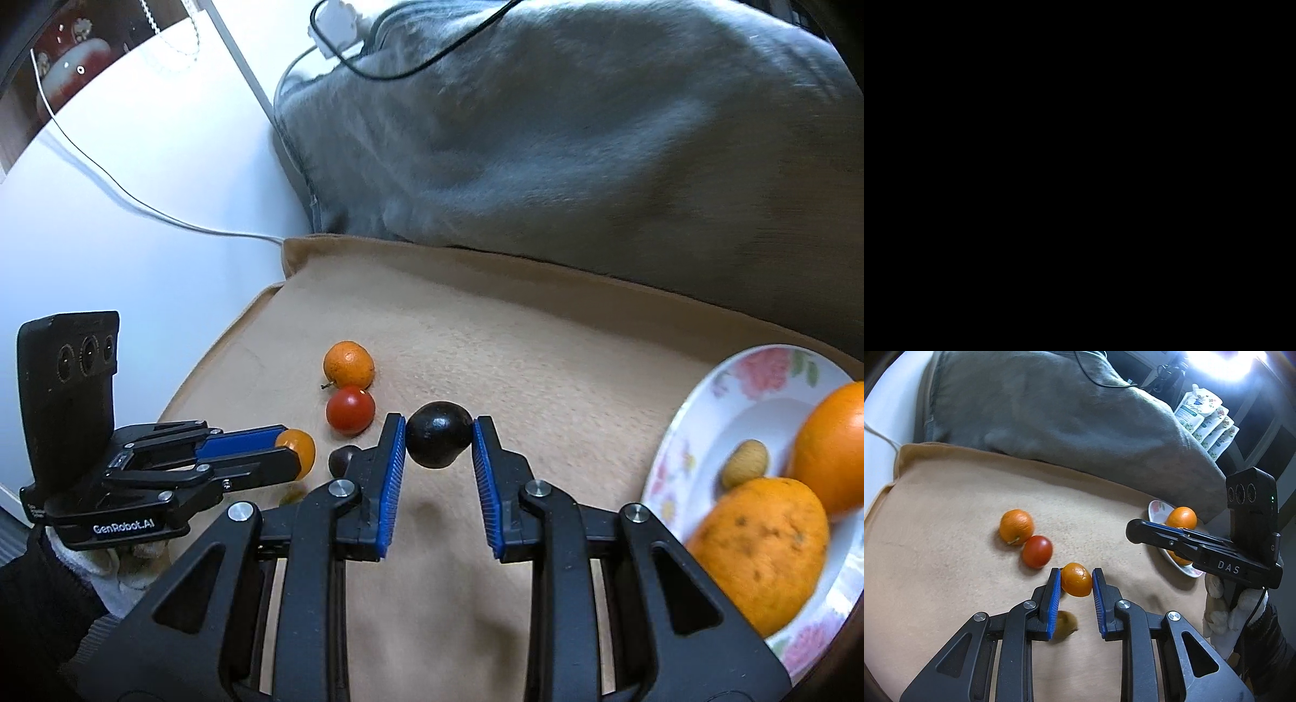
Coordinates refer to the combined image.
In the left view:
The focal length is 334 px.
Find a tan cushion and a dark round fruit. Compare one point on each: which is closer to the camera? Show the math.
Tan cushion: pixel (540, 346), depth ≈ 19.9 cm
Dark round fruit: pixel (438, 441), depth ≈ 11.8 cm
Compare the depths: 11.8 < 19.9
Answer: dark round fruit
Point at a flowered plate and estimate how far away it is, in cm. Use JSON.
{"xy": [696, 427], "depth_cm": 11.2}
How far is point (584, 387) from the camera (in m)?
0.17
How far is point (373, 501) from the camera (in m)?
0.07
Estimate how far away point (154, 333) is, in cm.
27.9
